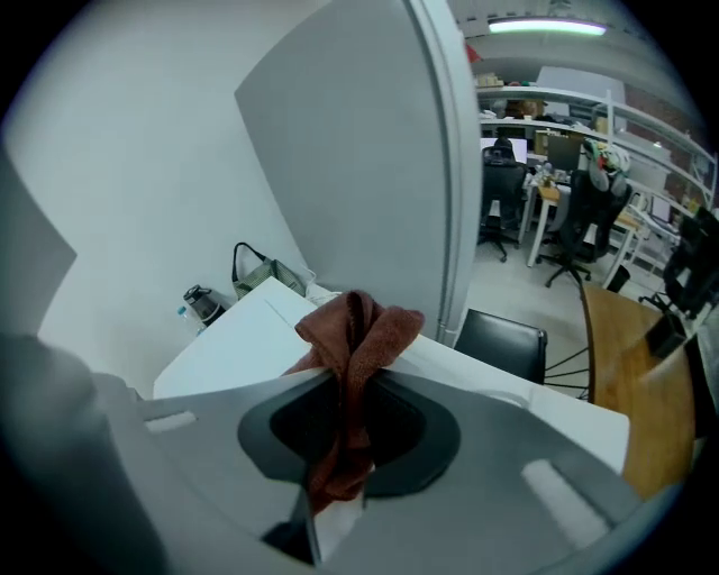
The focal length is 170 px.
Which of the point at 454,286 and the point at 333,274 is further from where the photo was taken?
the point at 333,274

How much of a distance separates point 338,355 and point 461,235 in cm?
31.6

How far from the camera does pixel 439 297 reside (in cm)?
43.8

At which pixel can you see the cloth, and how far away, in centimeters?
(357, 336), 10.4 centimeters

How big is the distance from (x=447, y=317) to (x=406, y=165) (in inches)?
15.98

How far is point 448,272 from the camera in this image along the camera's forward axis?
0.373m

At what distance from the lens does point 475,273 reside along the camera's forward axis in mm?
1512

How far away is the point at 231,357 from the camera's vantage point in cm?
16.9

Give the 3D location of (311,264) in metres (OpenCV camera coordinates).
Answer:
(-0.176, -0.077, 0.641)

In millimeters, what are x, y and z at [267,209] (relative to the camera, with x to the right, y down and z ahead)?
(-351, -295, 592)

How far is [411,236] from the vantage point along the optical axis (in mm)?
366

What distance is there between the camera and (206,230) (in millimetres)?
457

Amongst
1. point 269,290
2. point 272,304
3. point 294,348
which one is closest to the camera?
point 294,348

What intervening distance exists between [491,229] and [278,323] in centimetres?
214.5

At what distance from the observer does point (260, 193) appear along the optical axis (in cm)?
55.1

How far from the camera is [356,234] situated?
0.441 meters

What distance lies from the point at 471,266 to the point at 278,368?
38.0 cm

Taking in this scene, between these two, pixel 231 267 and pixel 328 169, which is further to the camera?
pixel 231 267
